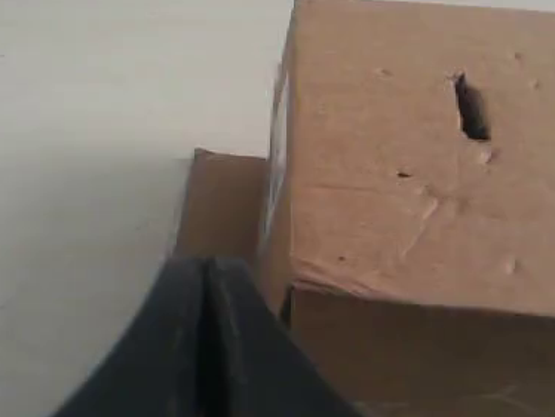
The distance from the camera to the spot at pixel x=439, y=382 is 24 centimetres.
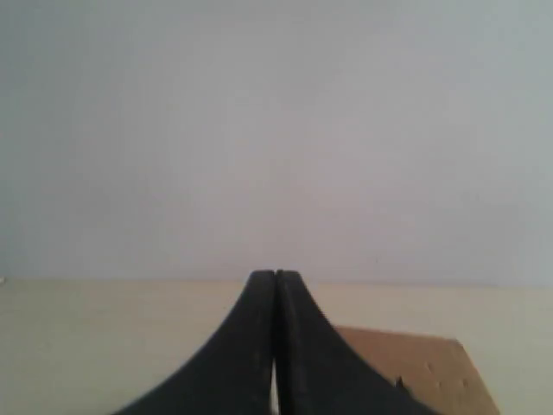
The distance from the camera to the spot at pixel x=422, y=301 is 67 centimetres.
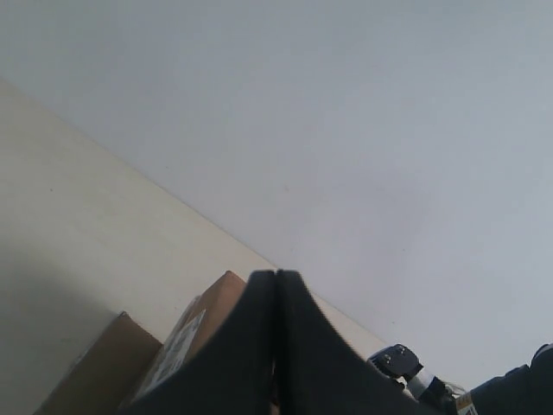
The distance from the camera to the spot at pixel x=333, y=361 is 7 centimetres.
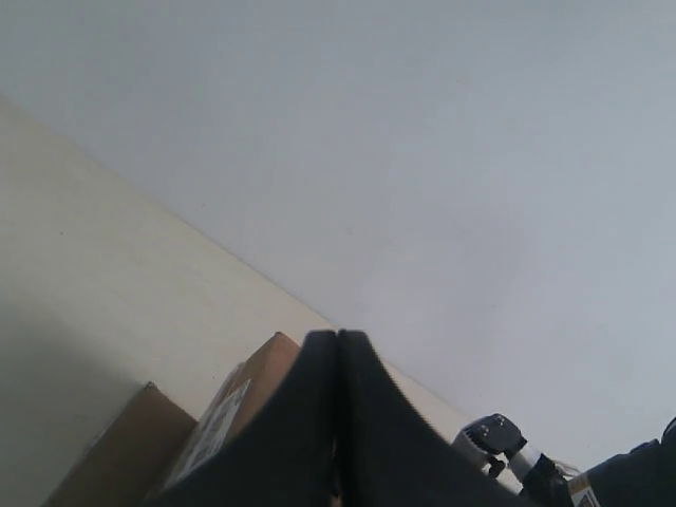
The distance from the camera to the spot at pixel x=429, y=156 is 65 centimetres.
